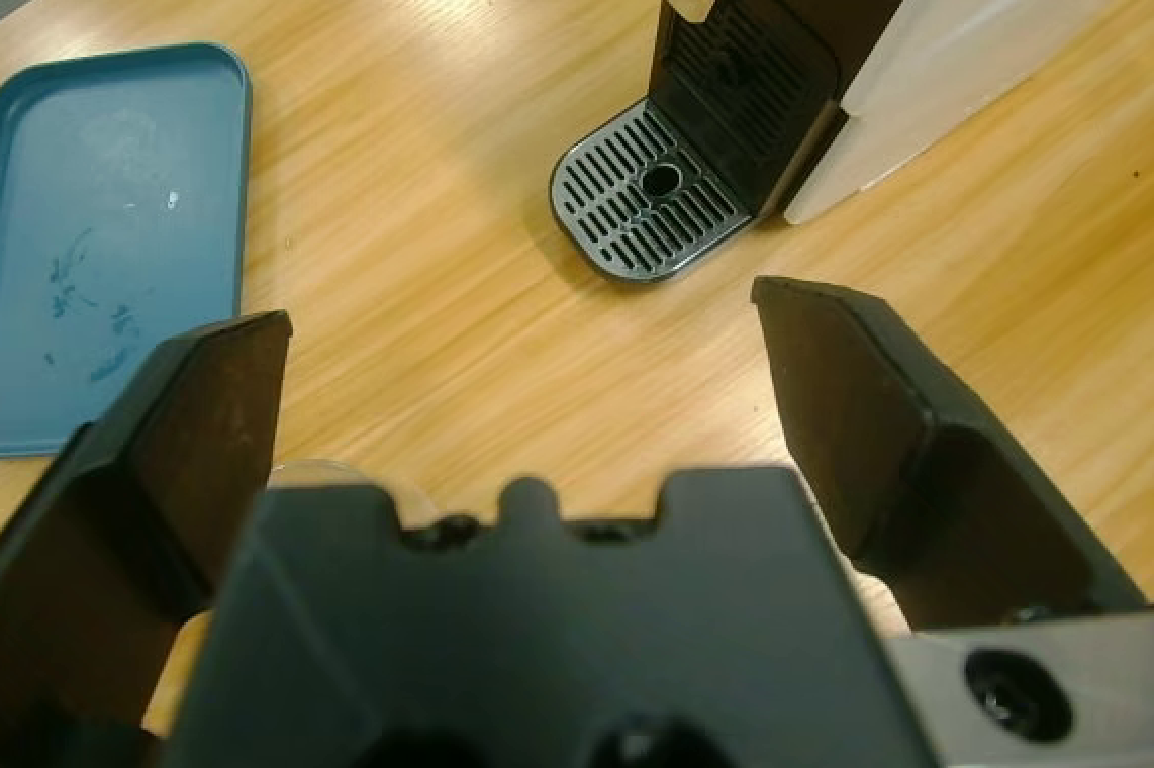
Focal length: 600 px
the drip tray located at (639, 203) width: 7.4 centimeters
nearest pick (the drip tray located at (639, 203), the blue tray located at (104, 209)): the drip tray
